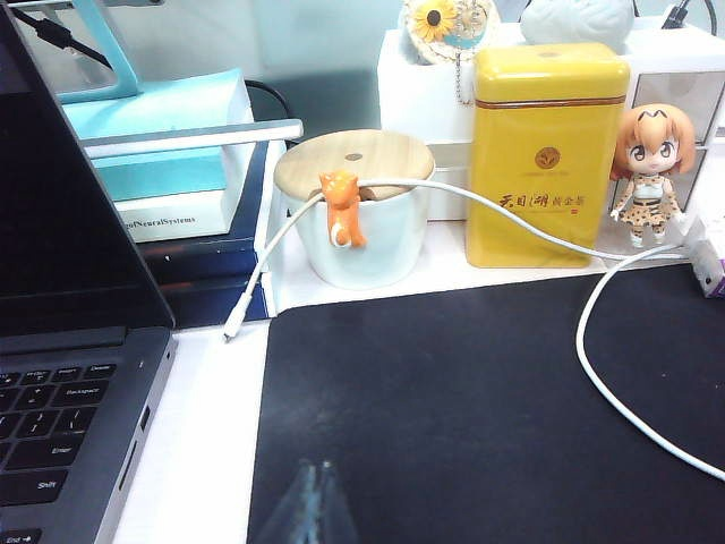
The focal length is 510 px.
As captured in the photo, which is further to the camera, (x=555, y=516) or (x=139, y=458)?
(x=139, y=458)

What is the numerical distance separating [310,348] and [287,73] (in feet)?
1.090

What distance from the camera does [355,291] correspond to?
35.1 centimetres

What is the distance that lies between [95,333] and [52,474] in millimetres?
90

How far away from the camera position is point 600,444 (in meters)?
0.242

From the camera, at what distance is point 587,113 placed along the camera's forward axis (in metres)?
0.300

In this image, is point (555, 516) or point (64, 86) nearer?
point (555, 516)

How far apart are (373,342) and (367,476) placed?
0.285 ft

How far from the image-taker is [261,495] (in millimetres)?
231

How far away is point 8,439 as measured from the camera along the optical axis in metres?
0.248

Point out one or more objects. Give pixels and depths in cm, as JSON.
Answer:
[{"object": "black mat", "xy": [476, 419], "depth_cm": 25.8}, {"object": "yellow tin", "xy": [547, 154], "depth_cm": 31.6}, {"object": "white cup", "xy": [385, 247], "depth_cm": 33.5}]

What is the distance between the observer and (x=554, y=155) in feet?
1.038

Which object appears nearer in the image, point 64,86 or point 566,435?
point 566,435

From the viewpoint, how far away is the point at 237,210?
0.356 m

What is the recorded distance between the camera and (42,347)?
29.4 cm

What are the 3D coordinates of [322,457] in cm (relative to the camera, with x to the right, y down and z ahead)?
(-2.2, 8.9, 24.5)

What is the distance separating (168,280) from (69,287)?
0.054 m

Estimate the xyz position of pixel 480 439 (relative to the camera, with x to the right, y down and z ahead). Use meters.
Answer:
(0.054, 0.081, 0.248)
